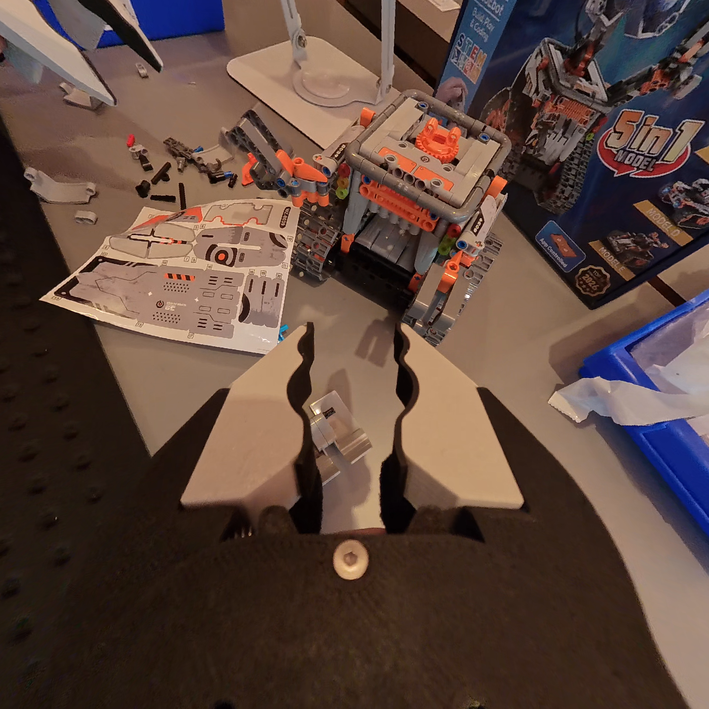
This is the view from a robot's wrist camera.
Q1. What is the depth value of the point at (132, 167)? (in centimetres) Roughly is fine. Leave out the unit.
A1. 30

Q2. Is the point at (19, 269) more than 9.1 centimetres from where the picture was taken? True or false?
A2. True.

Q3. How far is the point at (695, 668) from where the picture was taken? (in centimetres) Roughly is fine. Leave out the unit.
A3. 20

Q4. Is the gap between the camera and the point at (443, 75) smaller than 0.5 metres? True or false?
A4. True.

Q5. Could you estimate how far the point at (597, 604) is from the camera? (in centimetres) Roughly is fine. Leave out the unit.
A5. 5

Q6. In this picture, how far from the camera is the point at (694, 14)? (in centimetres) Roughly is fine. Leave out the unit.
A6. 19

